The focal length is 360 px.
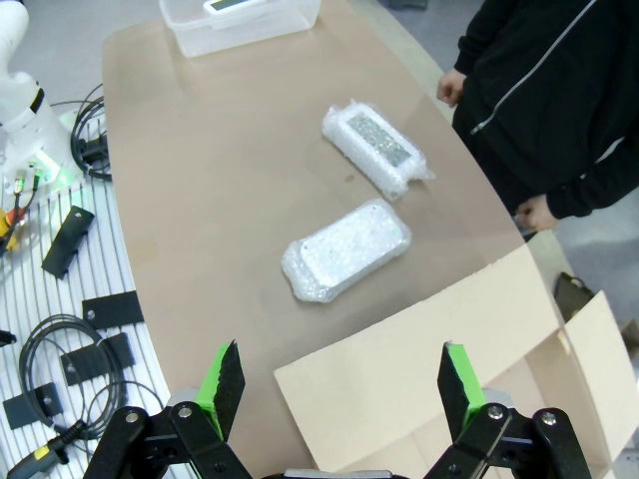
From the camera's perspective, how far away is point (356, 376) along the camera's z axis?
1.105ft

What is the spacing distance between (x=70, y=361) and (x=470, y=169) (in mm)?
803

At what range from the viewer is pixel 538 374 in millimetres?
457

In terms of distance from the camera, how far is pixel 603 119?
44.8 centimetres

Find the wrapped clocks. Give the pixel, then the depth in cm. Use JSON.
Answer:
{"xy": [347, 250], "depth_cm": 45.8}

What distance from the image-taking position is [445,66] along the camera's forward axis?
1.95 metres

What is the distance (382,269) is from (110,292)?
48.9cm

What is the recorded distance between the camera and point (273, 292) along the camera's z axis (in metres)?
0.48

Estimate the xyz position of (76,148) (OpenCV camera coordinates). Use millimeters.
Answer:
(-537, -222, 653)

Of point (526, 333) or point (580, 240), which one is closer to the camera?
point (526, 333)

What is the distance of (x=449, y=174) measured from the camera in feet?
1.92

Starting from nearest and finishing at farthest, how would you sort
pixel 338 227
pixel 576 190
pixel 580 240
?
1. pixel 338 227
2. pixel 576 190
3. pixel 580 240

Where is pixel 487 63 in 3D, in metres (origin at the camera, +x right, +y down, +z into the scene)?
(0.342, -0.376, 0.614)

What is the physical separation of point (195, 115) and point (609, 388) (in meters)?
0.79

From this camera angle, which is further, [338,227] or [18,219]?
[18,219]

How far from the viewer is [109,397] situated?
51.9cm

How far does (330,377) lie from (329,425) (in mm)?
49

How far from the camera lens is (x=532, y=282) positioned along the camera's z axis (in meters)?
0.40
